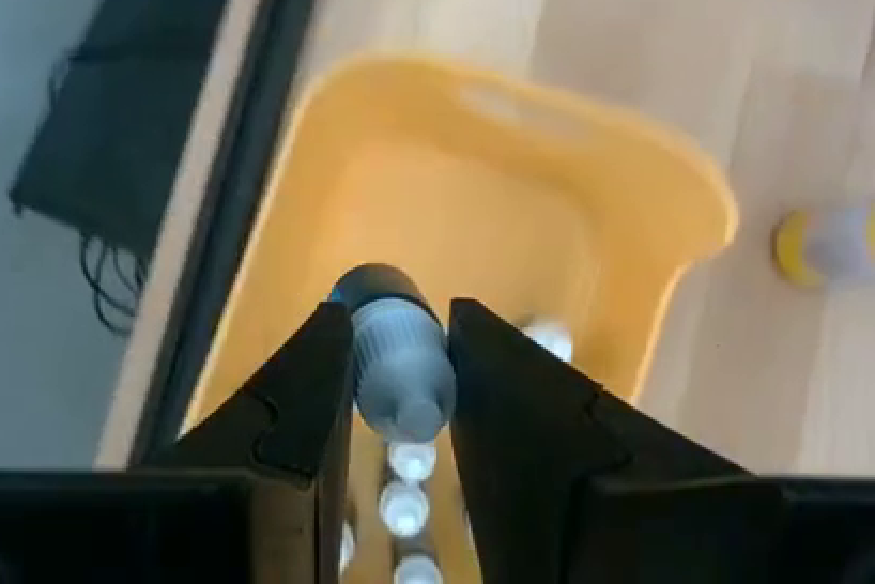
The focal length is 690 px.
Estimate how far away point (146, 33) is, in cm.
66.7
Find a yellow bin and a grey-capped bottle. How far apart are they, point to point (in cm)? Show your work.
Yellow bin: pixel (467, 176), depth: about 29.2 cm
Grey-capped bottle: pixel (405, 373), depth: about 9.3 cm
Gap across the image: about 5.7 cm
Depth gap = 29.2 - 9.3 = 19.9 cm
Straight-line distance = sqrt(gap across the image^2 + depth gap^2) = sqrt(5.7^2 + 19.9^2) = 20.7 cm
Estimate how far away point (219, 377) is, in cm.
22.2
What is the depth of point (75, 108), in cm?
66.9
